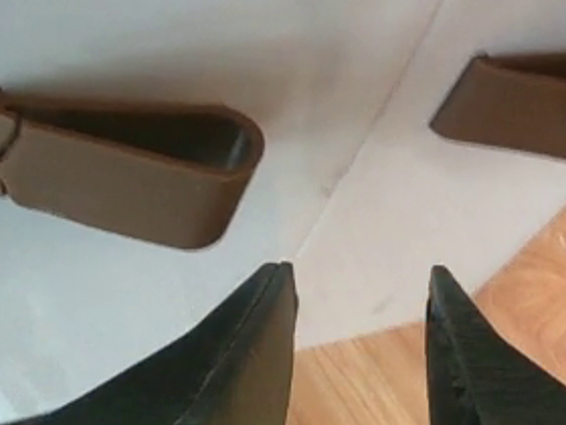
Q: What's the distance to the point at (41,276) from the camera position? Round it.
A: 15 centimeters.
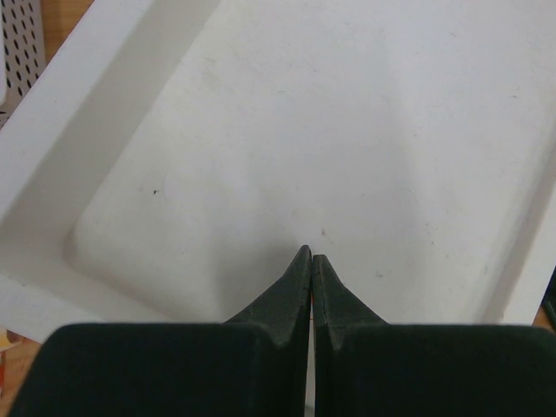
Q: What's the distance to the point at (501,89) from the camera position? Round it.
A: 17 centimeters.
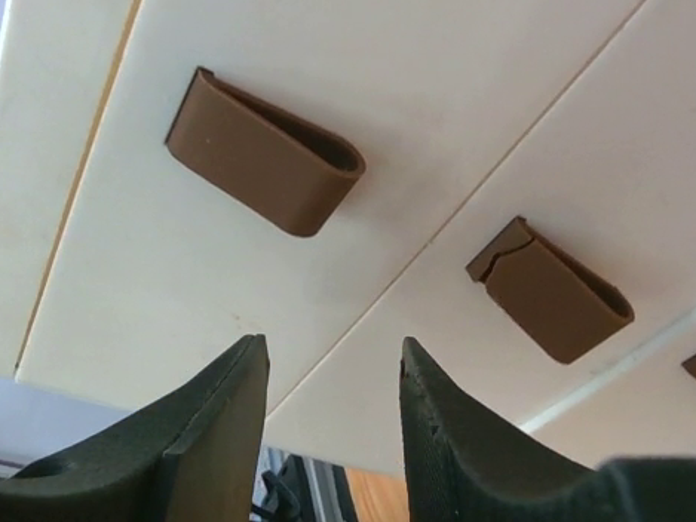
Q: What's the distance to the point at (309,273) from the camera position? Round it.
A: 16 centimeters.
